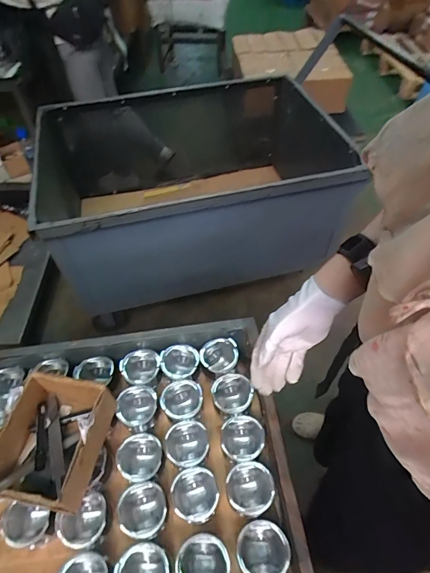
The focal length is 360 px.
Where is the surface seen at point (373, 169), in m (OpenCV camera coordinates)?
(0.137, -0.101, 0.312)

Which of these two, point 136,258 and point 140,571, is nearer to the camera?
point 140,571

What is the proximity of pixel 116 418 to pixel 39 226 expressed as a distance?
0.594 metres

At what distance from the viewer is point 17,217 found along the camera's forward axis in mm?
1721

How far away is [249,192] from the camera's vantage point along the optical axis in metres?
1.111

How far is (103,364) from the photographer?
0.799 meters

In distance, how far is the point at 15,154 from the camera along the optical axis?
157.0 cm

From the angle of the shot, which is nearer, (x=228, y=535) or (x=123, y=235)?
(x=228, y=535)

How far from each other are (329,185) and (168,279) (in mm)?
647

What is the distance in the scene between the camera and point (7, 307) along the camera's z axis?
57.38 inches

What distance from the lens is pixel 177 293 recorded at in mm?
1426

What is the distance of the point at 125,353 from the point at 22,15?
1129 millimetres

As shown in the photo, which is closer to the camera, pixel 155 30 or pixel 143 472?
pixel 143 472

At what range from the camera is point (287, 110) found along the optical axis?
1518mm

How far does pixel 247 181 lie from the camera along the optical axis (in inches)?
74.40

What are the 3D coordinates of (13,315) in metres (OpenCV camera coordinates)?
(-0.836, 0.119, 1.506)

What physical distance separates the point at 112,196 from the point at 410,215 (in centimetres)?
161.6

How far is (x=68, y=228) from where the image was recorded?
1.029 meters

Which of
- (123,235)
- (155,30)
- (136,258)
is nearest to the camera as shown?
(123,235)

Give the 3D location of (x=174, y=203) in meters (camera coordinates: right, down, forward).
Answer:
(-0.118, -0.242, 1.053)

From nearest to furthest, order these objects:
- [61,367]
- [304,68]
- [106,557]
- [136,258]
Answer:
[106,557] → [61,367] → [136,258] → [304,68]

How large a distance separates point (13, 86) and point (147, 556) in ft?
4.654

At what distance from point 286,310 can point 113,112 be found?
1340 mm
